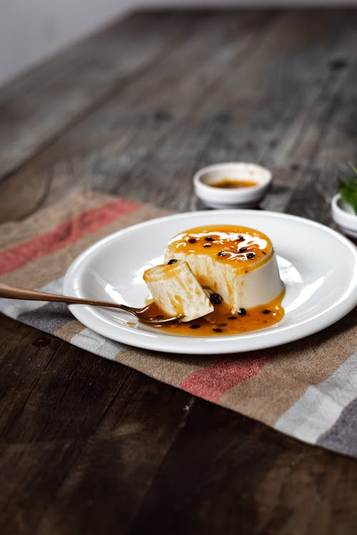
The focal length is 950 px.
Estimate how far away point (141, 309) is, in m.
0.681
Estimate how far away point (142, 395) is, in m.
0.618
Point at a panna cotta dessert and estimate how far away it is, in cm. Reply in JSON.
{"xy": [216, 282], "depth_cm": 68.7}
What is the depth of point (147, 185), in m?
0.969
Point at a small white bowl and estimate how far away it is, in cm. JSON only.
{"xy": [232, 193], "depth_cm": 84.5}
